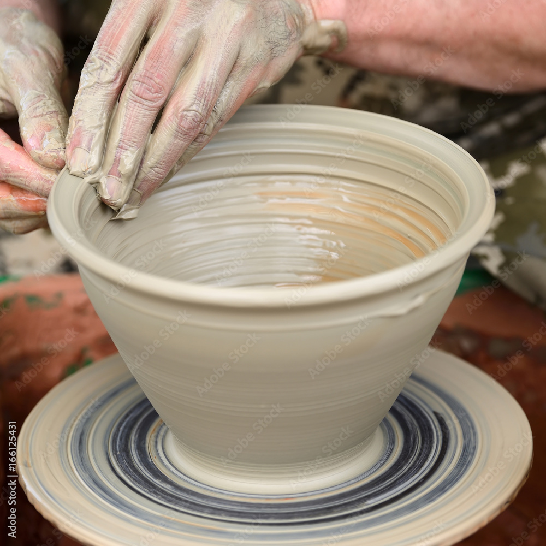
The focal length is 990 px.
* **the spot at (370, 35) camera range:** 25.7 in
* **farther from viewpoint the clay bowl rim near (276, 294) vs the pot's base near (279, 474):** the pot's base
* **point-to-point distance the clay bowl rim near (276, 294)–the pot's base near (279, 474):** 5.1 in
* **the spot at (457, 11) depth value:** 25.4 in
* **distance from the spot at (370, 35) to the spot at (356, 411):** 10.8 in
